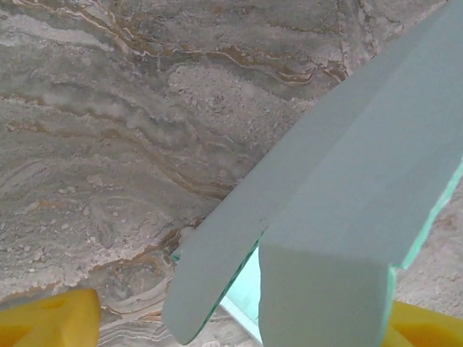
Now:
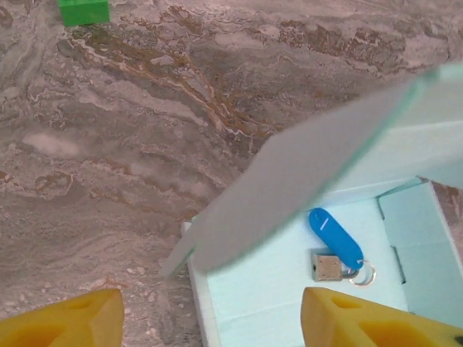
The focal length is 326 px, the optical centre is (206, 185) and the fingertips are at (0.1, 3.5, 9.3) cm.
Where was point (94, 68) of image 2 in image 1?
out of view
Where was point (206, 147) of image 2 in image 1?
[116, 71]
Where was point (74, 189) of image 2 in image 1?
out of view
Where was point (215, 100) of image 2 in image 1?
[118, 25]
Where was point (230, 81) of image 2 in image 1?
[130, 5]
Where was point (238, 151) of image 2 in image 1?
[147, 70]
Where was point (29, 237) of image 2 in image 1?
out of view
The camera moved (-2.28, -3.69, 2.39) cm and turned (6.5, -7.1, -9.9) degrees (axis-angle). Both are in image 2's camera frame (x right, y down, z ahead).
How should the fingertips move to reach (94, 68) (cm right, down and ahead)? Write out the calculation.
Same point in image 1: out of view, so can't triangulate
Estimated depth ≈ 22.3 cm
Right of the camera ≈ -7.8 cm
Down from the camera ≈ -8.1 cm
From the fingertips = (right, down, depth) - fingertips = (-7.8, -8.1, 22.3) - (0.1, 3.5, 9.3) = (-7.9, -11.6, 13.0) cm
Between the fingers? no
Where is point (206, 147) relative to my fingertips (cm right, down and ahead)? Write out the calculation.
Same point in image 1: (116, 71)
Lens distortion: small
With the camera's turn undone = (116, 71) rotated by (-6.5, 7.1, 9.9) degrees = (177, 103)
Disparity in y = 103 - 147 = -44 px
Pixels from centre = 103 - 185 = -82 px
Depth = (focal length · move down - pixels from centre · move ahead) / disparity = (326 · (-3.69) - (-82) · 2.39) / (-44) = (-1202.94 - (-195.98)) / (-44) = -1006.96 / (-44) = 22.9 cm
Right of the camera = (x - centre x) · depth / focal length = (206 - 206) · 22.9 / 326 = 0.0 cm
Down from the camera = (y - centre y) · depth / focal length = (147 - 185) · 22.9 / 326 = -2.7 cm
From the fingertips = (right, down, depth) - fingertips = (0.0, -2.7, 22.9) - (0.1, 3.5, 9.3) = (-0.1, -6.2, 13.6) cm
Between the fingers? no
